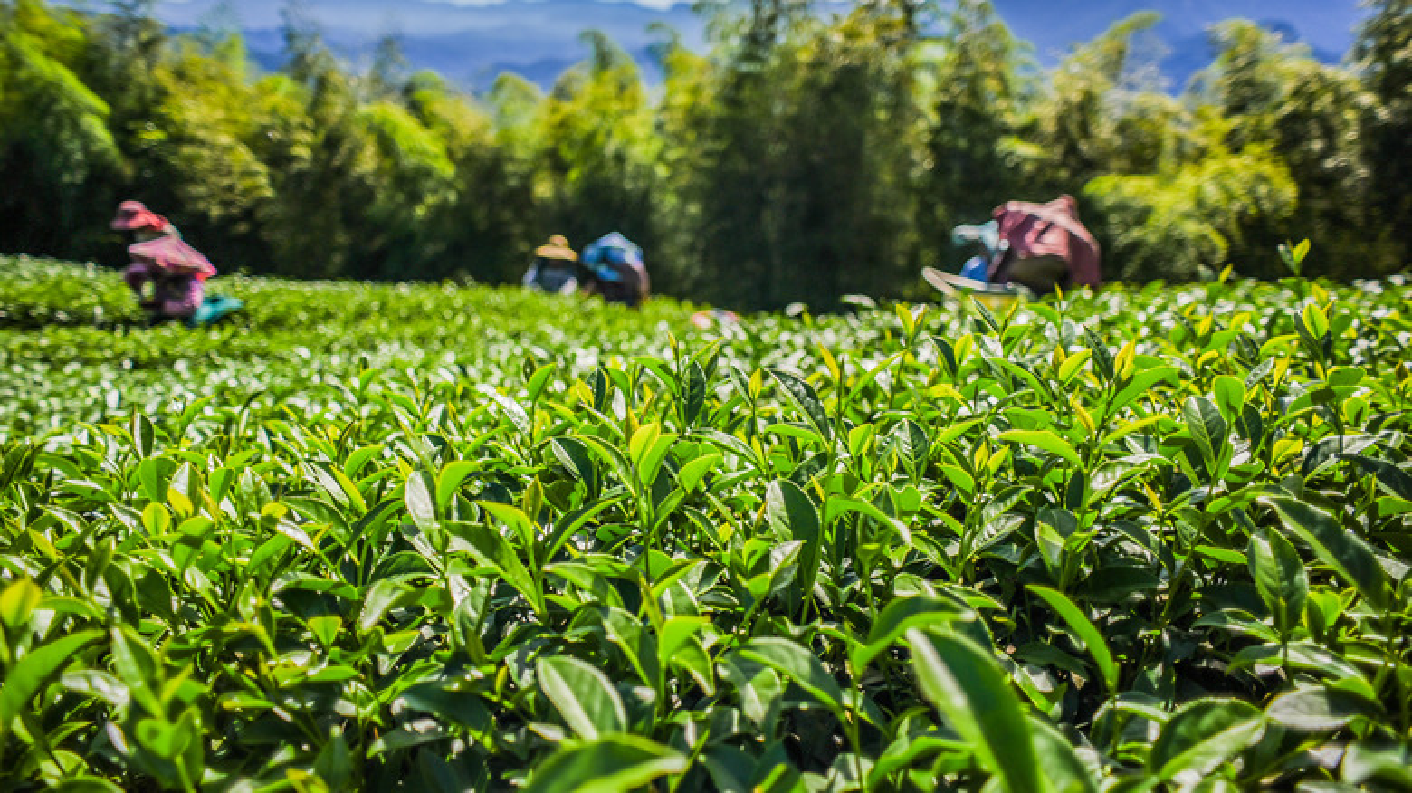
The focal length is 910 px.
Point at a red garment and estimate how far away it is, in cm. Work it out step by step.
Position in the image: (1050, 236)
Opposite edges: (996, 207), (1101, 272)
Size in the image = √((1101 - 996)² + (272 - 207)²) = 123 px
True size ≈ 64.2 cm
Distance = focal length · true size / size in the image = 910 · 64.2 / 123 = 475.0 cm
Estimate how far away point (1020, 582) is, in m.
1.417
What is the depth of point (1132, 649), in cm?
139.3
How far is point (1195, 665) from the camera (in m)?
1.381
